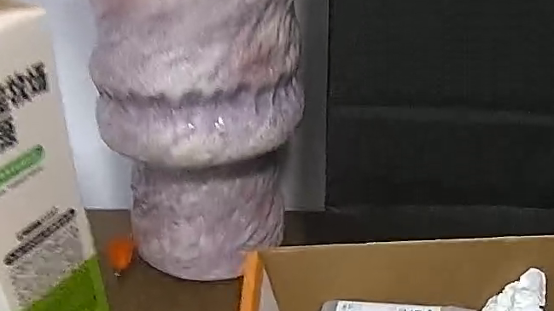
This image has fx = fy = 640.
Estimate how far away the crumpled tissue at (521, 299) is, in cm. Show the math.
Actual size ≈ 3.7 cm
Opposite edges: (482, 307), (546, 295)
Apparent size = √((546 - 482)² + (307 - 295)²) = 65 px
Distance = focal length · actual size / apparent size = 640 · 3.7 / 65 = 36.4 cm
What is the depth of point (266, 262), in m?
0.335
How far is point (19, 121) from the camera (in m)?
0.276
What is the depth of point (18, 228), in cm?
29.3
